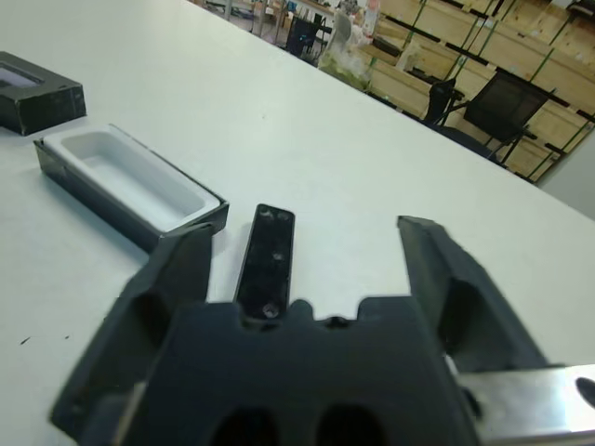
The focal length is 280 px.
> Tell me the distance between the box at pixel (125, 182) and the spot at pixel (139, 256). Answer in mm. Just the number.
62
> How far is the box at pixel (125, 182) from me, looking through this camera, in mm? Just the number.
177
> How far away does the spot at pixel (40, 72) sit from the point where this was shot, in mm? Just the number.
196
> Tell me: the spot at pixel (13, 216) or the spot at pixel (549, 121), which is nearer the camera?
spot at pixel (13, 216)
